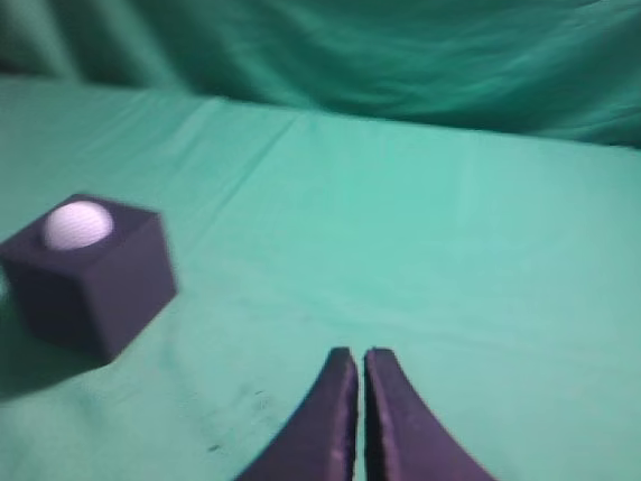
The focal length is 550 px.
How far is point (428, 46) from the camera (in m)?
0.69
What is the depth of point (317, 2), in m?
0.70
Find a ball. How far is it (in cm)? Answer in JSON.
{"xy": [76, 224], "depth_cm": 38.1}
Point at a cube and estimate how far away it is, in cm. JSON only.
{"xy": [94, 279], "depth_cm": 36.5}
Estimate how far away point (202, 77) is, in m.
0.81
